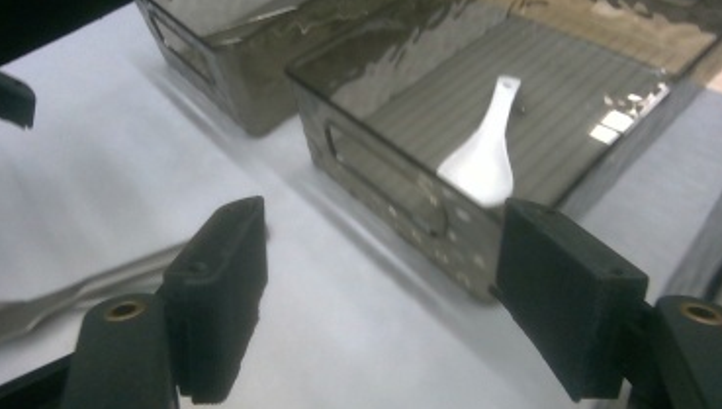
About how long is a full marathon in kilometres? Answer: About 42 kilometres
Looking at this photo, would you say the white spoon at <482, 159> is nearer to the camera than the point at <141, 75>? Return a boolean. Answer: True
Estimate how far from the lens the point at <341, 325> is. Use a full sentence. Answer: The distance between the lens and the point at <341, 325> is 22cm.
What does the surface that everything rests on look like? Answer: It is a plain, pale white or light grey surface.
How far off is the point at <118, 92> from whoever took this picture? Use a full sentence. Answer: The camera is separated from the point at <118, 92> by 35cm.
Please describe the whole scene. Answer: Two see-through, grey-brown containers stand on a pale surface, and one of them holds a white spoon. A silver-coloured utensil lies on the surface at the left. The dark fingers of a gripper reach in from the bottom of the view.
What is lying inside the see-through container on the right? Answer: A white spoon is lying inside it.
